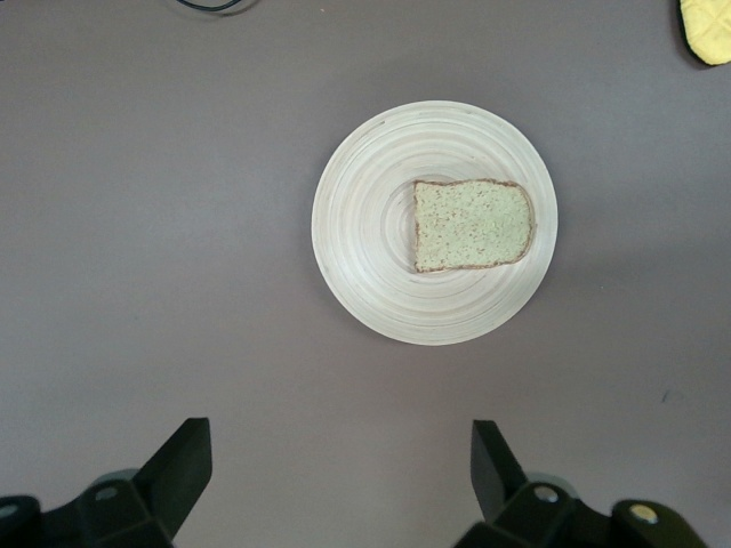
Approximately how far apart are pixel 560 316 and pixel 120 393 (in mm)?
642

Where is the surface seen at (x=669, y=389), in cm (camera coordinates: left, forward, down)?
(-41.0, 59.8, 15.1)

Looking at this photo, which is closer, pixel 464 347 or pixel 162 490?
pixel 162 490

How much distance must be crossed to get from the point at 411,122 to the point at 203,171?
284mm

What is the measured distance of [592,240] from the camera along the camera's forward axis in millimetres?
576

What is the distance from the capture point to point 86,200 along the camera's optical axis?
610 millimetres

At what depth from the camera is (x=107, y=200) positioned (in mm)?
609

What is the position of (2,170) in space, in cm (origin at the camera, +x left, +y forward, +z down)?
(51.0, 61.2, -15.1)

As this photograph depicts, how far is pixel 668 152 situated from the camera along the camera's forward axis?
550 mm

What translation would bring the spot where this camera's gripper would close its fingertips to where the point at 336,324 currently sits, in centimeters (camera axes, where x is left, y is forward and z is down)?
(3.5, 45.4, 0.2)

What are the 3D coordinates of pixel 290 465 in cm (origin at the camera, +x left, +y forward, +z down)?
(11.7, 65.5, 27.7)

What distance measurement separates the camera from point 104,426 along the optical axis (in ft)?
2.186

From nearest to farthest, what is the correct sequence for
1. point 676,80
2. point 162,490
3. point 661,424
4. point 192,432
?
point 162,490 < point 192,432 < point 676,80 < point 661,424

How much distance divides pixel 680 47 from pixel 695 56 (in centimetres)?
2.1

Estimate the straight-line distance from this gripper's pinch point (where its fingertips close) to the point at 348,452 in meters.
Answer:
0.519

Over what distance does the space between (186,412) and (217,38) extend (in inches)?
20.52

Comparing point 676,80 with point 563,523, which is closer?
point 563,523

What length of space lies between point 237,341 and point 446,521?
406 millimetres

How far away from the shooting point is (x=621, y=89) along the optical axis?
542 millimetres

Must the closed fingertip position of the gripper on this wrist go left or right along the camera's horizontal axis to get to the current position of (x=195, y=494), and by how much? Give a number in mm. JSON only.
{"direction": "left", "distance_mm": 44}

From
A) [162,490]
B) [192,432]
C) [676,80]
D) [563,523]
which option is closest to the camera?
[563,523]

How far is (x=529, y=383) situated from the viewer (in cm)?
61.1

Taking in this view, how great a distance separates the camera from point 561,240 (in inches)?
22.83

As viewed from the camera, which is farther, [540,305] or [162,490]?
[540,305]

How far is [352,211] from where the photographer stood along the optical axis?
569mm

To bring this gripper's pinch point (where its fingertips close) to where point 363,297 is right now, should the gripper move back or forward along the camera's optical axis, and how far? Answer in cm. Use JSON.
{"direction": "forward", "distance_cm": 42.1}

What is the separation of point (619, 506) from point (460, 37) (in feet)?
1.878
